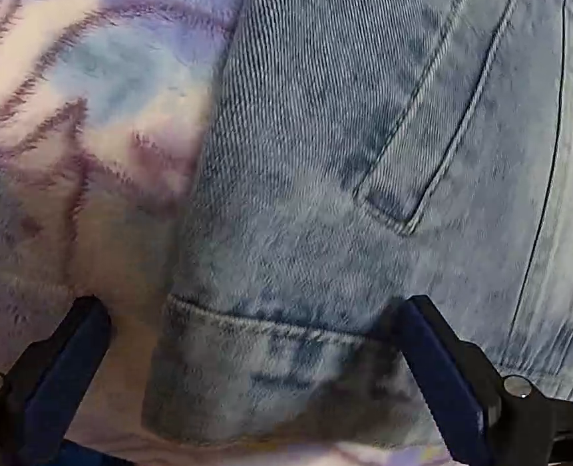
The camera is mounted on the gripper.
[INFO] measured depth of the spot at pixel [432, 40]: 10.9 centimeters
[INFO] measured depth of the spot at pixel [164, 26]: 8.5 centimeters
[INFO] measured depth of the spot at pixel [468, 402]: 7.3 centimeters
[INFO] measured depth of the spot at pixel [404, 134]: 11.3 centimeters
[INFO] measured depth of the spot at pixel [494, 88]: 12.3 centimeters
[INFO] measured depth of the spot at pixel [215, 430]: 11.2 centimeters
